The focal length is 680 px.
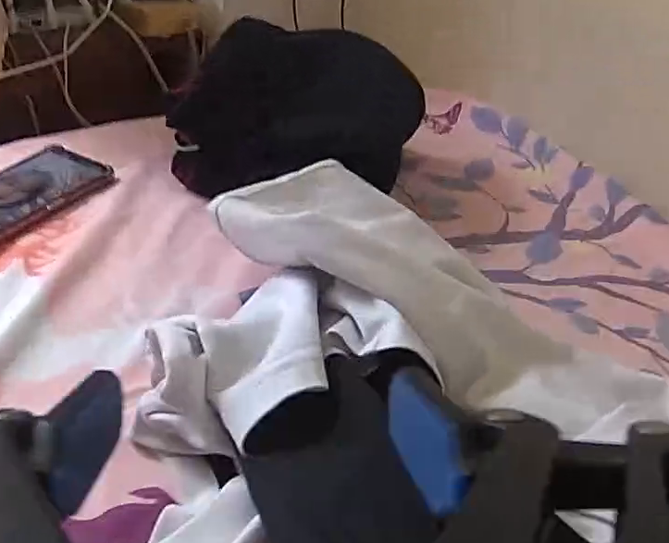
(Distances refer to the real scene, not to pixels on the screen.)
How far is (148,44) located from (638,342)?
0.66 meters

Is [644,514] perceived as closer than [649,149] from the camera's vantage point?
Yes

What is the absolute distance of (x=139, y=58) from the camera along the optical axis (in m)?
0.80

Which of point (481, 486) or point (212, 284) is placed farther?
point (212, 284)

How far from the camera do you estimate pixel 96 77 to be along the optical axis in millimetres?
778

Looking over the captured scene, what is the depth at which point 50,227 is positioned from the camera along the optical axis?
1.663ft

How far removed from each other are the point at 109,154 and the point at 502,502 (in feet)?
1.99

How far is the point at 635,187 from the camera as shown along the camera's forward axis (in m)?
0.55

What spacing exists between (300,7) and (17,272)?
54.9 cm

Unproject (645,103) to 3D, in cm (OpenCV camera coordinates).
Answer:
(26.3, -13.5, 51.8)

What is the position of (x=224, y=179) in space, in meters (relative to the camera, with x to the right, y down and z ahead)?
(-0.091, -0.076, 0.559)

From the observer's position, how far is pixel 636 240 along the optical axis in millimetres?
558

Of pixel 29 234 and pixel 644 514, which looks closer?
pixel 644 514

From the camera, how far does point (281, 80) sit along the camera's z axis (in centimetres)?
58.2

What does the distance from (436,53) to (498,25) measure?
0.342 feet

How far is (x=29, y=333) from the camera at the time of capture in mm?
412

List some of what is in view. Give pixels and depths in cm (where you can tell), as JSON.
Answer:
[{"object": "black garment", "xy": [325, 487]}, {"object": "phone", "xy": [5, 202], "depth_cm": 51.7}]

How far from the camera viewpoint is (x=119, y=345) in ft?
1.35
